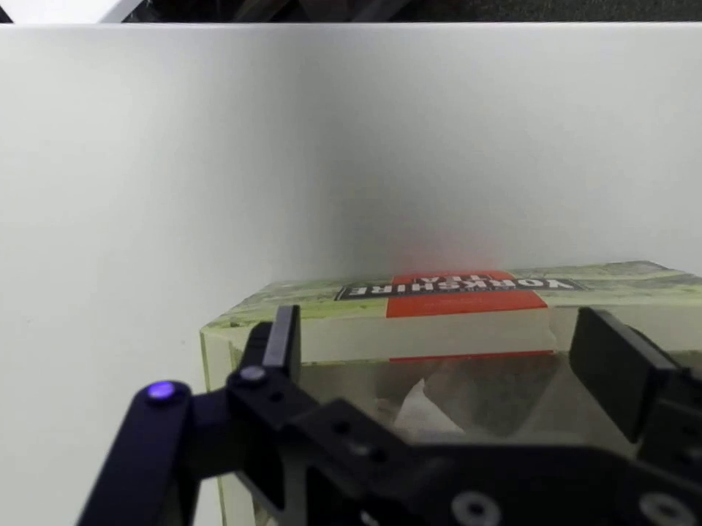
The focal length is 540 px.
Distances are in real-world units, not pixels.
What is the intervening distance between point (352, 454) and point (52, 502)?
1.487ft

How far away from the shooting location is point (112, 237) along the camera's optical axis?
38.5 cm

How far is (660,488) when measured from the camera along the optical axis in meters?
0.076

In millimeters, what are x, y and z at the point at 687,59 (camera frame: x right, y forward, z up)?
(201, 323, 122)

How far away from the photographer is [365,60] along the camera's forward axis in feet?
1.130

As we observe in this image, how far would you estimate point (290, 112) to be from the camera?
1.166 feet

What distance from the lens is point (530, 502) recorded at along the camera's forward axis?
8.4 centimetres

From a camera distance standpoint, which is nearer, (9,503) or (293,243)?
(293,243)

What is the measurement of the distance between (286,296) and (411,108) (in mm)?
145

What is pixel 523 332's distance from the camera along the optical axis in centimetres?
23.1

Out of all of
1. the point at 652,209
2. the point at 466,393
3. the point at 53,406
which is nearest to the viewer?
the point at 466,393

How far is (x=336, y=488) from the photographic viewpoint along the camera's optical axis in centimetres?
8.7

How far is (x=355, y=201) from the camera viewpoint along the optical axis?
1.179 feet

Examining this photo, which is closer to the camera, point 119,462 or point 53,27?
point 119,462

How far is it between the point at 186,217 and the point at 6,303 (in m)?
0.163

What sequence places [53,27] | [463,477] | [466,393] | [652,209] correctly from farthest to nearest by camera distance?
1. [53,27]
2. [652,209]
3. [466,393]
4. [463,477]

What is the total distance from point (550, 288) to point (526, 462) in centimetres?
19.1

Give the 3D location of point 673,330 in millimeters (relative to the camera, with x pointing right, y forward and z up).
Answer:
(133, 222, -28)

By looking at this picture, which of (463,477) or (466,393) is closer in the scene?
(463,477)

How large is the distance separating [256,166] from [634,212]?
0.246m

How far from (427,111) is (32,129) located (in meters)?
0.279

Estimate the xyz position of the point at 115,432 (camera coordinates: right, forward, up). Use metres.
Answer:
(-0.183, 0.412, -0.131)

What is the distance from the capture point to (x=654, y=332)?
0.223m
